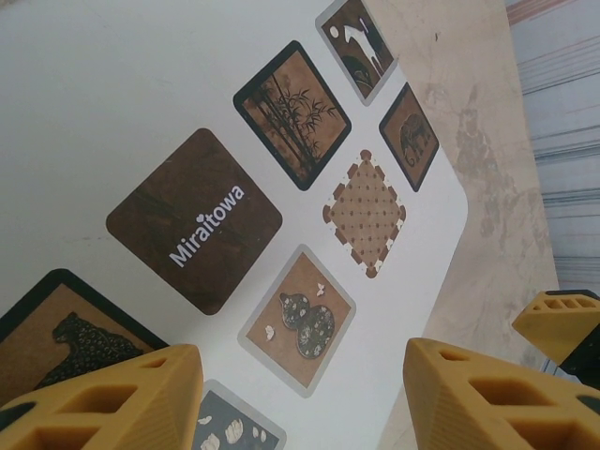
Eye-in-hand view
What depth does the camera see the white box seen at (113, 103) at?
3.4 in
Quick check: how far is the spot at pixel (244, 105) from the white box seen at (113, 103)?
1.5 in
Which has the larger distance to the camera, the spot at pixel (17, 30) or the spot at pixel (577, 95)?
The spot at pixel (577, 95)
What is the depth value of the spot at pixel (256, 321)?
4.3 in
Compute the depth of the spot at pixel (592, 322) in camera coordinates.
10.2 in
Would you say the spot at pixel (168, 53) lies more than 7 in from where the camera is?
No
